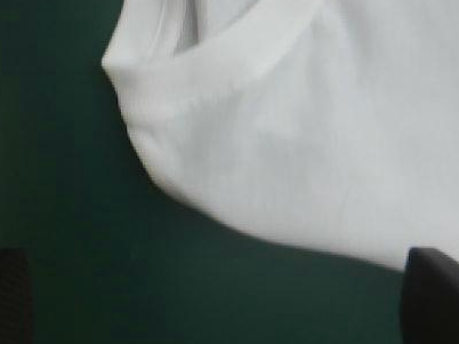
Moving straight along its axis, the tool tip reaches the level of the collar seen at 278,7 after 0.14 metres.
In this image, the collar seen at 278,7 sits on the gripper's right.
Seen from the wrist camera, the collar seen at 278,7 sits off the gripper axis vertically, at 0.04 metres up.
